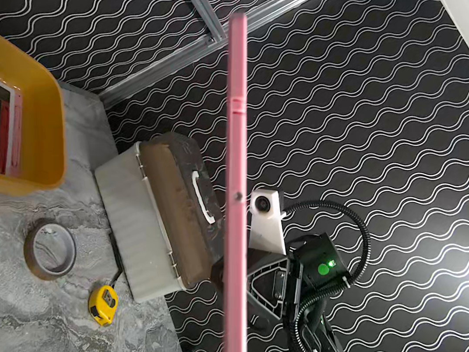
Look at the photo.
Query: When the box seen at column 43, row 132 is moved to the tape roll, is the motion up or down in the image?
Result: Down.
Query: In terms of width, is the tape roll smaller than 60 mm?
Result: No.
Query: answer left or right: which way must the tape roll move to be horizontally centred in the image?
Result: Right.
